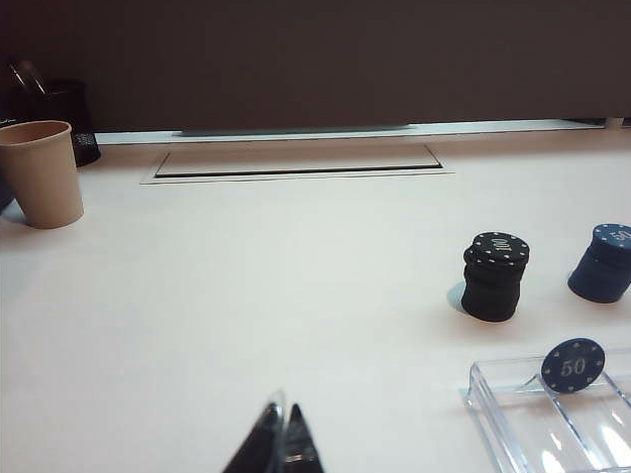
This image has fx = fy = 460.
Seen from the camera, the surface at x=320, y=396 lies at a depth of 11.0 inches.
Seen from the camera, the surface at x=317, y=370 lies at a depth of 11.8 inches.
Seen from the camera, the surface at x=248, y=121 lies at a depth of 26.4 inches.
